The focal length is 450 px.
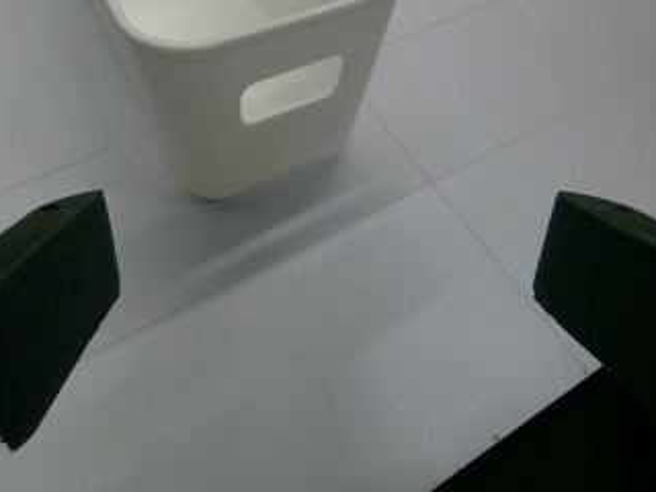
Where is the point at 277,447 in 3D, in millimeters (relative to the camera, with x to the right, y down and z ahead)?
(-19, 75, 164)

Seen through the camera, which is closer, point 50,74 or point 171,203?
point 171,203

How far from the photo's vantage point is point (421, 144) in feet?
0.77

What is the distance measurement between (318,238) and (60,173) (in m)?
0.13

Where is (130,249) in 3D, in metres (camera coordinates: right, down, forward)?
(-0.088, 0.001, 0.191)

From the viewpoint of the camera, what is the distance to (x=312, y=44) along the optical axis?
14.2cm

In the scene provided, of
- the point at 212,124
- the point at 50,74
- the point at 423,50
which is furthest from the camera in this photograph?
the point at 423,50

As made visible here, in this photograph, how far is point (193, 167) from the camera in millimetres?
178

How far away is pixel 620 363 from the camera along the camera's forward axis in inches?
3.03

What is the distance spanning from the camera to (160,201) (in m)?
0.20

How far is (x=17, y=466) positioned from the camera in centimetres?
14.9

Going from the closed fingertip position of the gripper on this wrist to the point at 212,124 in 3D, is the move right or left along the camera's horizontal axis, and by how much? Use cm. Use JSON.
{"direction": "left", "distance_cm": 3.8}

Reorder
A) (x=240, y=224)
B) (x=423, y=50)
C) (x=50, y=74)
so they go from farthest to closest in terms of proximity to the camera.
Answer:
(x=423, y=50)
(x=50, y=74)
(x=240, y=224)

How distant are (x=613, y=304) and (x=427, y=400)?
114 mm

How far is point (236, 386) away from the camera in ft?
0.56

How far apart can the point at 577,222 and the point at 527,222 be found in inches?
5.86

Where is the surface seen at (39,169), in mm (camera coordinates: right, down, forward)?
(-138, -37, 203)

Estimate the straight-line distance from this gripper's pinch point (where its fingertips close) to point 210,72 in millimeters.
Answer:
62

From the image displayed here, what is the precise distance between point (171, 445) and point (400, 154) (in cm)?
16.9

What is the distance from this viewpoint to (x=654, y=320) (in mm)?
70

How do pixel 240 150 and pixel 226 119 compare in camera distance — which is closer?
pixel 226 119

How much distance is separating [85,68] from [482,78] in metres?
0.22

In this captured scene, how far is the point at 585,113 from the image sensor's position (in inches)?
10.17

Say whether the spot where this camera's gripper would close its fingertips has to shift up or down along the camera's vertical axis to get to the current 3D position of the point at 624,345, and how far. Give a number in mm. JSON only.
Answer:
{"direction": "down", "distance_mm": 21}

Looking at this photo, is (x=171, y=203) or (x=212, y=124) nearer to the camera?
(x=212, y=124)

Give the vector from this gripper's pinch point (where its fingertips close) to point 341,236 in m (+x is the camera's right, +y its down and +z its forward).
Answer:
(0.009, 0.000, 0.099)

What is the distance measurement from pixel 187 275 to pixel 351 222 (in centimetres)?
7.8
